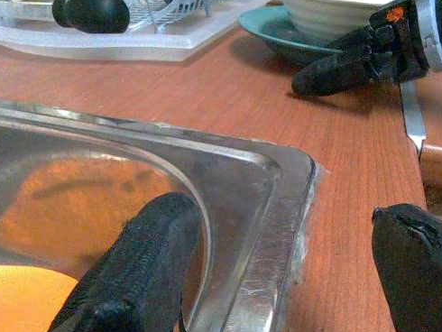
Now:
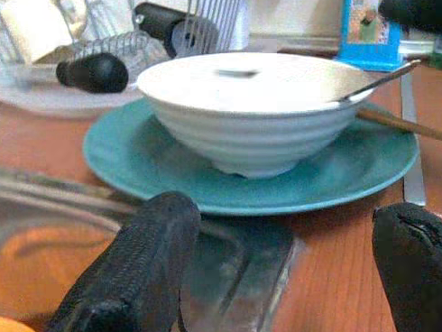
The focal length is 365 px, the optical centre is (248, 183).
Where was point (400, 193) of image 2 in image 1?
[403, 129]
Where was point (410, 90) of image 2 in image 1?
hidden
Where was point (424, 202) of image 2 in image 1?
[424, 136]
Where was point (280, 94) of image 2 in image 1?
hidden
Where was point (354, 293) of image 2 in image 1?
[371, 206]
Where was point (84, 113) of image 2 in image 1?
[84, 53]
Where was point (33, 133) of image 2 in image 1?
[34, 73]
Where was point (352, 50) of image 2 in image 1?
hidden
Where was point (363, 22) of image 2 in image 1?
out of view
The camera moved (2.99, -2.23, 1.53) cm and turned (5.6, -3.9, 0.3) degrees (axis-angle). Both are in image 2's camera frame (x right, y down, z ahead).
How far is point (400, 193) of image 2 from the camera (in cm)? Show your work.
In image 1: (403, 129)
Lens distortion: small
Without the rotation = (403, 129) rotated by (-5.6, 3.9, -0.3) degrees = (431, 163)
Parallax in x = 431 - 400 = 31 px
Pixels from centre = 431 - 248 = 183 px
Depth = (focal length * move right - pixels from centre * move ahead) / parallax = (365 * 2.99 - 183 * 1.53) / 31 = (1091.35 - 279.99) / 31 = 811.36 / 31 = 26.2 cm
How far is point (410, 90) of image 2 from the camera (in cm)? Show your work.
In image 1: hidden, so can't triangulate
Depth ~ 49.0 cm
